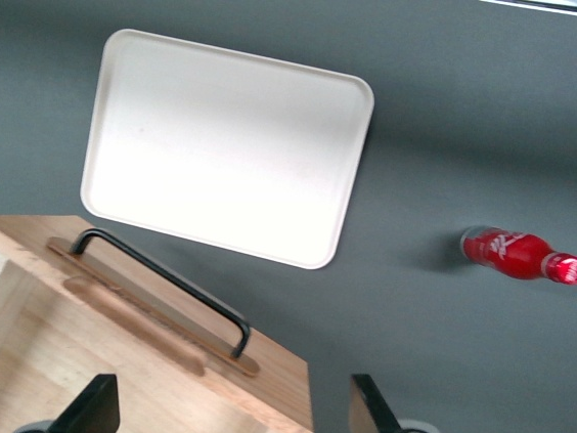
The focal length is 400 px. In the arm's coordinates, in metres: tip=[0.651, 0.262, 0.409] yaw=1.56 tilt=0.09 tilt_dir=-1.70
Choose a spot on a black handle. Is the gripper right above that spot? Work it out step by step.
Black handle: pixel (87, 235)
Spot straight below the gripper: (276, 248)
Offset right in the image ≈ -0.142 m
Offset up in the image ≈ 0.044 m
Image right, in the arm's axes = (cos(yaw), sin(yaw)) = (cos(1.56), sin(1.56)) = (0.011, 1.000)
Image up, in the arm's axes = (-sin(yaw), cos(yaw)) = (-1.000, 0.011)
Move = offset right × image right + offset up × image up = -0.142 × (0.011, 1.000) + 0.044 × (-1.000, 0.011) = (-0.046, -0.142) m
Goal = tip + move = (0.651, 0.262) + (-0.046, -0.142) = (0.605, 0.120) m
Distance to move = √((-0.046)² + (-0.142)²) = 0.149 m
Lined up (within 0.02 m)? 0.149 ≥ 0.02, so no
